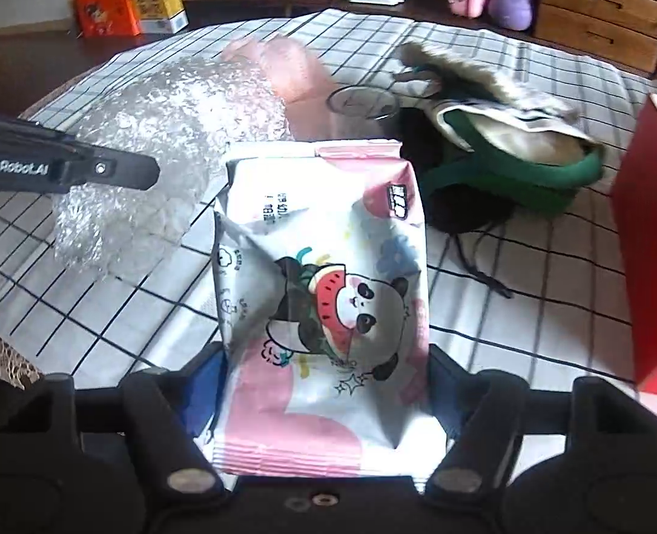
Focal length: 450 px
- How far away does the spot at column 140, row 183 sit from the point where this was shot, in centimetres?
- Close to 20.3 cm.
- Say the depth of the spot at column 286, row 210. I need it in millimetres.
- The spot at column 286, row 210 sits about 172 mm away.
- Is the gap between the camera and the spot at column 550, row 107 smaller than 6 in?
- no
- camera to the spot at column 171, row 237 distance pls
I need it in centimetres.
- Somewhere near 24.0 cm.
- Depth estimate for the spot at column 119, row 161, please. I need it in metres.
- 0.186 m.
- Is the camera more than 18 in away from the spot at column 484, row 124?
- no
